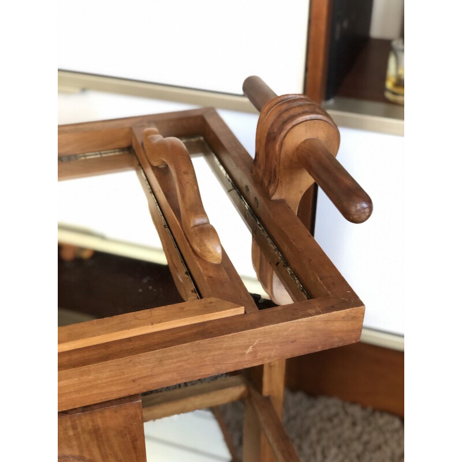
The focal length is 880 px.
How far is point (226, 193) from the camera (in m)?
1.002
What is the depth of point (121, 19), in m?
1.294
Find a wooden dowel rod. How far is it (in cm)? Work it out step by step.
Position in the image: (320, 163)
Edge pixels: (247, 78), (367, 218)
Size in pixels = √((367 − 247)² + (218 − 78)²) = 184 px
Real size ≈ 17.8 cm
Depth = focal length × real size ÷ size in pixels = 880 × 17.8 ÷ 184 = 85.1 cm
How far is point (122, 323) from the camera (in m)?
0.795
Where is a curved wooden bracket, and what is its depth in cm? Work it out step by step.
Position in the image: (185, 193)
Edge pixels: (156, 128), (216, 262)
Size in pixels = √((216 − 156)² + (262 − 128)²) = 147 px
Real size ≈ 15.1 cm
Depth = focal length × real size ÷ size in pixels = 880 × 15.1 ÷ 147 = 90.4 cm
